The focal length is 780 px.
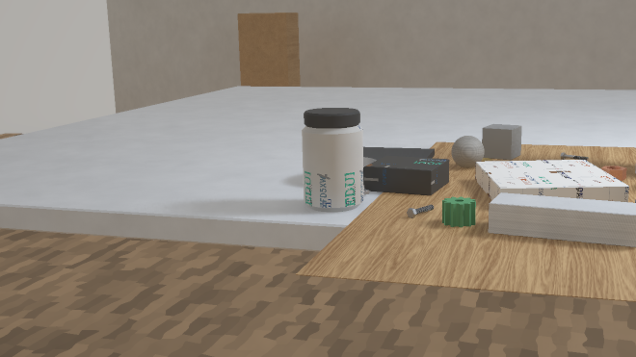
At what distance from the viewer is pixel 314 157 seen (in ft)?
2.633

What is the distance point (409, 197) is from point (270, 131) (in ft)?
1.868

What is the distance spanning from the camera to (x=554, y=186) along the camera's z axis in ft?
2.618

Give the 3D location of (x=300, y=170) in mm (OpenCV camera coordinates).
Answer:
(-24, -10, 1035)

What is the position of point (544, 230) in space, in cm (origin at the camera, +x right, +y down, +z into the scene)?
(20.4, 4.7, 69.5)

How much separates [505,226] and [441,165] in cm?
20.3

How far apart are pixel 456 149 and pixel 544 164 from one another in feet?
0.425

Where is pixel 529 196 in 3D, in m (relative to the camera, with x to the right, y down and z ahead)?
(0.200, 0.017, 0.732)

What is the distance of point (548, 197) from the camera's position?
72.6cm

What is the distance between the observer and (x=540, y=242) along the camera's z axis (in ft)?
2.245

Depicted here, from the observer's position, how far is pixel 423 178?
871mm

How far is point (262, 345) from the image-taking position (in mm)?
2241

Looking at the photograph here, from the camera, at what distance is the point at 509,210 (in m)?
0.706

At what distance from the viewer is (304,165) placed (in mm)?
818

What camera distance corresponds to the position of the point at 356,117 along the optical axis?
0.804 metres
